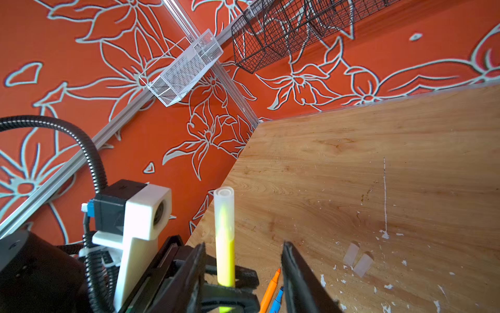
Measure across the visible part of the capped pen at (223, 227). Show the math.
True span ≈ 7.9 cm
Edges: (223, 187), (225, 286)
Apparent span = √((225 − 223)² + (286 − 187)²) = 99 px
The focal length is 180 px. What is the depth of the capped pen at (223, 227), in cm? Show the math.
Distance from the camera = focal length × true span ÷ apparent span = 180 × 7.9 ÷ 99 = 14.4 cm
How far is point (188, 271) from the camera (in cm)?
7.2
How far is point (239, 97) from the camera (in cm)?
85.8
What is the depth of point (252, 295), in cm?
14.2
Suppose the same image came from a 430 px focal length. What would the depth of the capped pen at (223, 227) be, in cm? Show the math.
Distance from the camera = focal length × true span ÷ apparent span = 430 × 7.9 ÷ 99 = 34.3 cm
